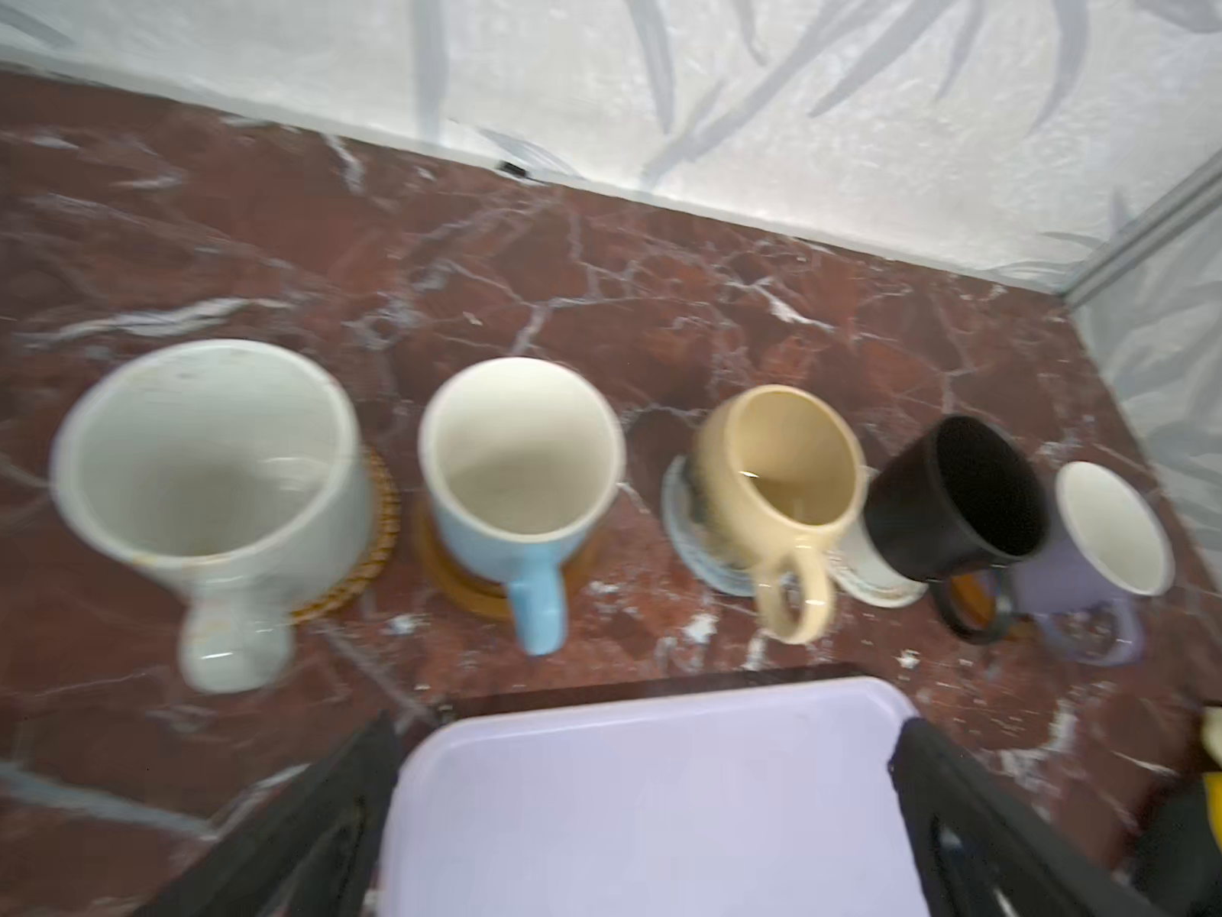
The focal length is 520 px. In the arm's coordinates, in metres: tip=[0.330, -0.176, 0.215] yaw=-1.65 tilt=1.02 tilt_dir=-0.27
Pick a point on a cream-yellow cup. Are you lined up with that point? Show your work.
Cream-yellow cup: at (776, 450)
Going straight down, the gripper lands at: (520, 771)
Gap right in the image ~ 0.143 m
Gap up in the image ~ 0.174 m
Image right, in the arm's axes = (cos(yaw), sin(yaw)) = (cos(-1.65), sin(-1.65)) = (-0.079, -0.997)
Image up, in the arm's axes = (-sin(yaw), cos(yaw)) = (0.997, -0.079)
Move = gap right * image right + gap up * image up = 0.143 * (-0.079, -0.997) + 0.174 * (0.997, -0.079) = (0.162, -0.156) m
Target = tip + move = (0.330, -0.176) + (0.162, -0.156) = (0.492, -0.332) m
Length of the move = sqrt(0.162**2 + (-0.156)**2) = 0.225 m
Lined up (within 0.02 m)? 0.225 >= 0.02, so no
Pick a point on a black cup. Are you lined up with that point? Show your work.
Black cup: at (979, 494)
Going straight down, the gripper lands at: (520, 771)
Gap right in the image ~ 0.284 m
Gap up in the image ~ 0.152 m
Image right, in the arm's axes = (cos(yaw), sin(yaw)) = (cos(-1.65), sin(-1.65)) = (-0.079, -0.997)
Image up, in the arm's axes = (-sin(yaw), cos(yaw)) = (0.997, -0.079)
Move = gap right * image right + gap up * image up = 0.284 * (-0.079, -0.997) + 0.152 * (0.997, -0.079) = (0.129, -0.295) m
Target = tip + move = (0.330, -0.176) + (0.129, -0.295) = (0.459, -0.471) m
Length of the move = sqrt(0.129**2 + (-0.295)**2) = 0.322 m
Lined up (within 0.02 m)? 0.322 >= 0.02, so no
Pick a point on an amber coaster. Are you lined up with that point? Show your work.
Amber coaster: at (475, 594)
Going straight down, the gripper lands at: (520, 771)
Gap right in the image ~ -0.034 m
Gap up in the image ~ 0.081 m
Image right, in the arm's axes = (cos(yaw), sin(yaw)) = (cos(-1.65), sin(-1.65)) = (-0.079, -0.997)
Image up, in the arm's axes = (-sin(yaw), cos(yaw)) = (0.997, -0.079)
Move = gap right * image right + gap up * image up = -0.034 * (-0.079, -0.997) + 0.081 * (0.997, -0.079) = (0.083, 0.027) m
Target = tip + move = (0.330, -0.176) + (0.083, 0.027) = (0.413, -0.149) m
Length of the move = sqrt(0.083**2 + 0.027**2) = 0.087 m
Lined up (within 0.02 m)? 0.087 >= 0.02, so no
